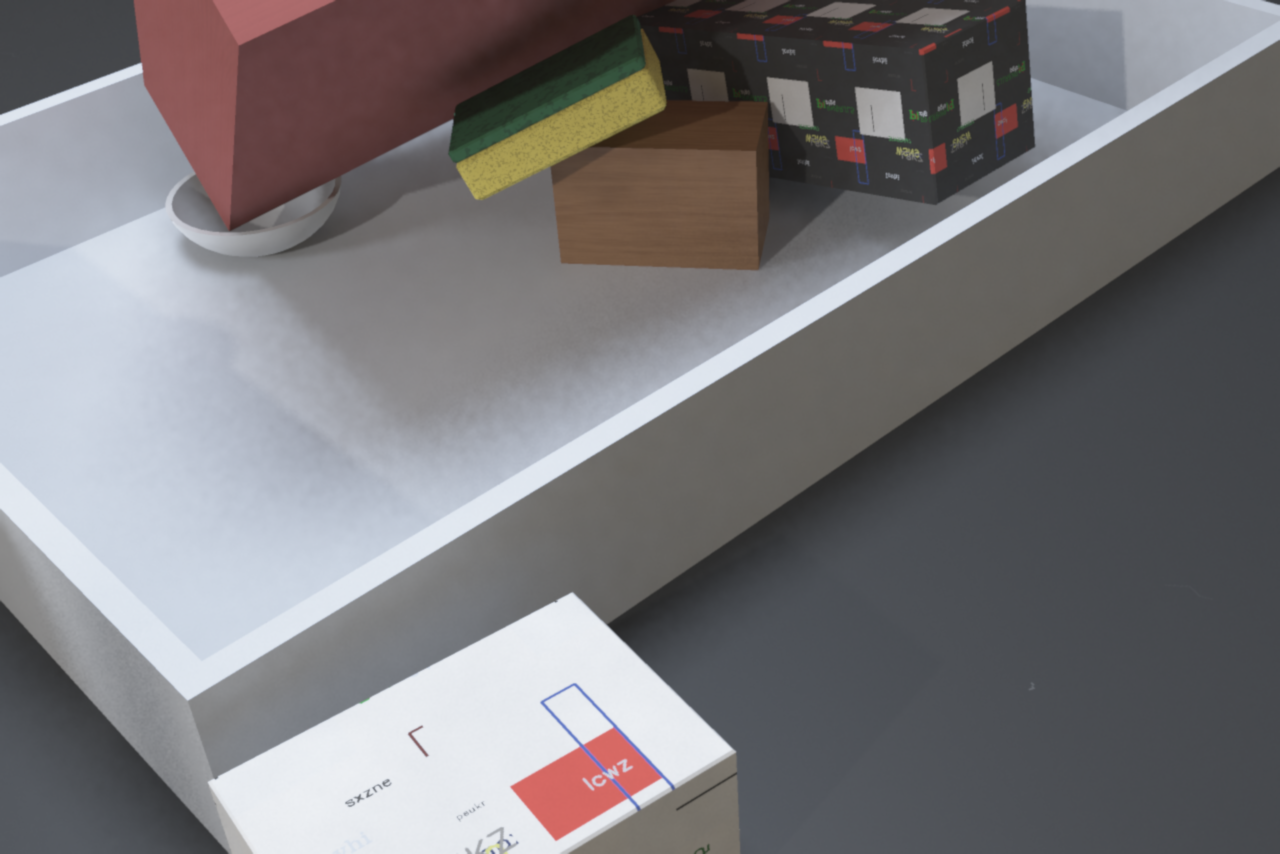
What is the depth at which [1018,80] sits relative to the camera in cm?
72.2

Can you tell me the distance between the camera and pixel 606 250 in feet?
2.46

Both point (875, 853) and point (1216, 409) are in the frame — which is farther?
point (1216, 409)

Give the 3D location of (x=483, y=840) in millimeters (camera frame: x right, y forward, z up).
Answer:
(-41, 418, -107)

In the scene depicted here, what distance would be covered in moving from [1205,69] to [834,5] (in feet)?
0.56

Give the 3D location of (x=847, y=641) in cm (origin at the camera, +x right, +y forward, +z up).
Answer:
(7.1, 55.4, -7.4)

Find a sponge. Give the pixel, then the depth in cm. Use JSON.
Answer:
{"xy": [556, 108], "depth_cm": 68.5}

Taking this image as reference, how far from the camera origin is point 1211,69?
0.72 m

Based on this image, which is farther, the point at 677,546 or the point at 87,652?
the point at 677,546

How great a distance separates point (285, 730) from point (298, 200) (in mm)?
395

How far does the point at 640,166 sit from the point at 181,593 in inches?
10.86

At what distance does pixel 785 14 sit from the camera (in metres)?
0.76

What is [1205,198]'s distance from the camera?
75.2cm

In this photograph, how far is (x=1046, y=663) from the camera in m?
0.54

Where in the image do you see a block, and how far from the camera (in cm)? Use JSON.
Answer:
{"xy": [670, 191], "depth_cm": 72.5}

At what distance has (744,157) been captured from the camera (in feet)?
2.32

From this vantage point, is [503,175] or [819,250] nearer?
[503,175]

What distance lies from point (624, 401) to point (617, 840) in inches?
10.67

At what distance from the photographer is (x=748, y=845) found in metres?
0.49
